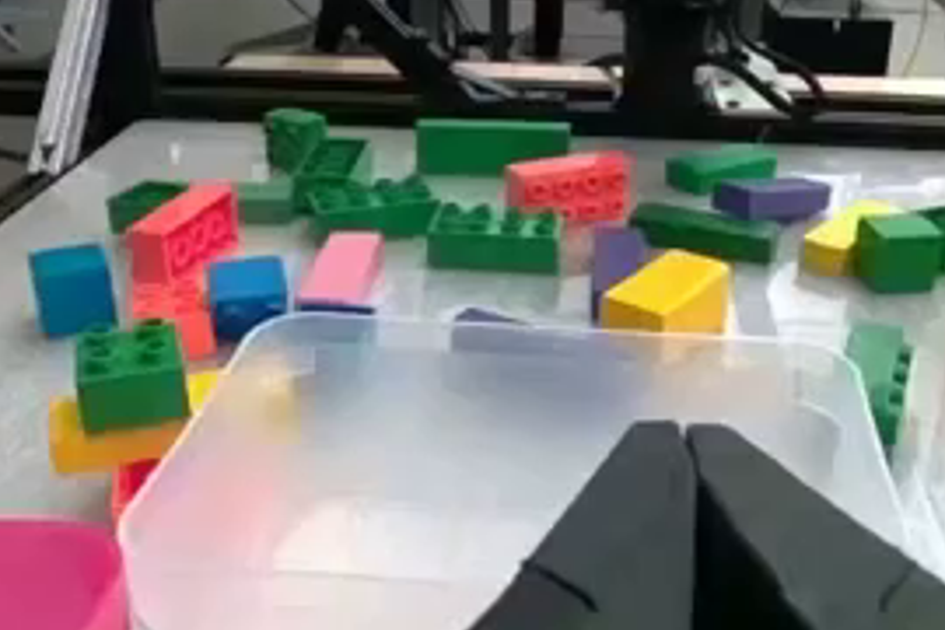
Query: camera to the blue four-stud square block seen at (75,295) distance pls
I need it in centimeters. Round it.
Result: about 49 centimeters
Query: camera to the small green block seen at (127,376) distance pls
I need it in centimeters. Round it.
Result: about 35 centimeters
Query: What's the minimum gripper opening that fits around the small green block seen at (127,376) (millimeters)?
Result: about 30 millimeters
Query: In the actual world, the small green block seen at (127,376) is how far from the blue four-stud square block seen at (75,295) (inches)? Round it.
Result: about 6 inches
